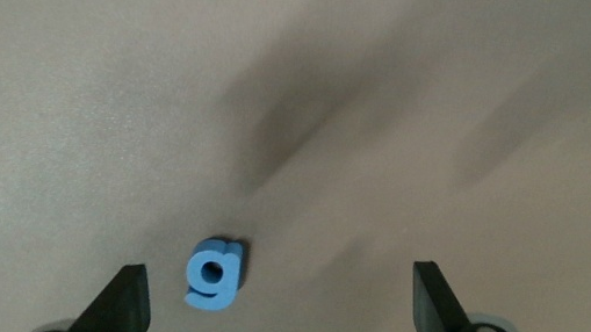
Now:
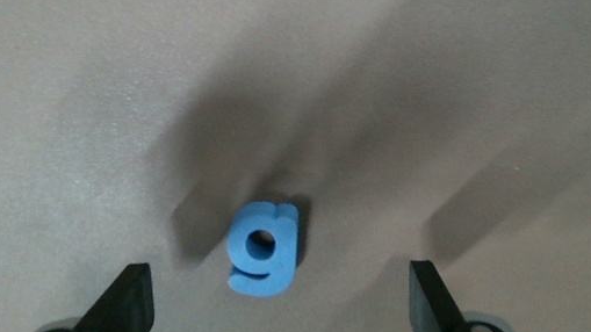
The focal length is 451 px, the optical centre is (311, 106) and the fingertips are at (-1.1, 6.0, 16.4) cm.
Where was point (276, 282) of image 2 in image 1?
[222, 300]
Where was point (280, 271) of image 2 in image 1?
[225, 292]
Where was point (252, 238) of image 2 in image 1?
[205, 267]
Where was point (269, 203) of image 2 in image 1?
[222, 241]
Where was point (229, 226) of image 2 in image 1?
[189, 256]
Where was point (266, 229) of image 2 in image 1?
[217, 261]
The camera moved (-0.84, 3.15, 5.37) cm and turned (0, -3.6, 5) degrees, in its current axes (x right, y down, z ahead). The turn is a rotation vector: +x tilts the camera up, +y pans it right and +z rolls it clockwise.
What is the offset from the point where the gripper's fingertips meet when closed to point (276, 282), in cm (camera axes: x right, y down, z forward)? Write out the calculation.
Match in image 1: (222, 300)
Lens distortion: small
With the camera's turn undone = (222, 300) rotated by (0, 3.6, -5) degrees = (268, 304)
Parallax in y = 304 − 282 = 22 px
Pixels from centre = 304 − 106 = 198 px
Depth = (focal length × move down − pixels from centre × move ahead) ÷ parallax = (451 × 3.15 − 198 × 5.37) ÷ 22 = (1420.65 − 1063.26) ÷ 22 = 357.39 ÷ 22 = 16.2 cm
Right of the camera = (x − centre x) × depth ÷ focal length = (276 − 311) × 16.2 ÷ 451 = -1.3 cm
Down from the camera = (y − centre y) × depth ÷ focal length = (282 − 106) × 16.2 ÷ 451 = 6.3 cm
Offset = (right, down, depth) − fingertips = (-1.3, 6.3, 16.2) − (-1.1, 6.0, 16.4) = (-0.2, 0.3, -0.2) cm
Between the fingers? yes
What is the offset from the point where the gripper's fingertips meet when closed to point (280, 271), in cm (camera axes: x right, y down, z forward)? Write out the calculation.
Match in image 1: (225, 292)
Lens distortion: small
With the camera's turn undone = (225, 292) rotated by (0, 3.6, -5) degrees = (270, 296)
Parallax in y = 296 − 271 = 25 px
Pixels from centre = 296 − 106 = 190 px
Depth = (focal length × move down − pixels from centre × move ahead) ÷ parallax = (451 × 3.15 − 190 × 5.37) ÷ 25 = (1420.65 − 1020.3) ÷ 25 = 400.35 ÷ 25 = 16.0 cm
Right of the camera = (x − centre x) × depth ÷ focal length = (280 − 311) × 16.0 ÷ 451 = -1.1 cm
Down from the camera = (y − centre y) × depth ÷ focal length = (271 − 106) × 16.0 ÷ 451 = 5.9 cm
Offset = (right, down, depth) − fingertips = (-1.1, 5.9, 16.0) − (-1.1, 6.0, 16.4) = (0.0, -0.1, -0.4) cm
Between the fingers? yes
